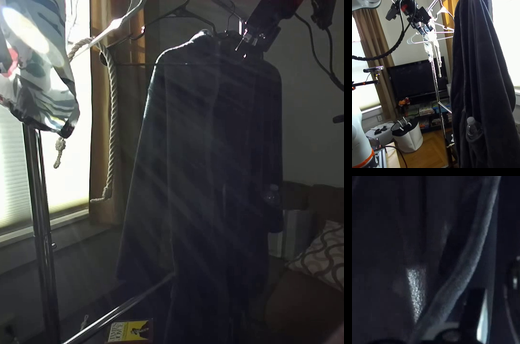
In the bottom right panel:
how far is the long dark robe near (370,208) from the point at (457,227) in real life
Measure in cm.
13.9 cm.
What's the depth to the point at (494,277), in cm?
35.1 cm.
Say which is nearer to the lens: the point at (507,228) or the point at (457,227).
The point at (457,227).
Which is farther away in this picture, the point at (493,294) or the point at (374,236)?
The point at (374,236).
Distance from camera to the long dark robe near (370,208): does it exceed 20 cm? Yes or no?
Yes.
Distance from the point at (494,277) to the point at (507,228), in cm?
7.5 cm.
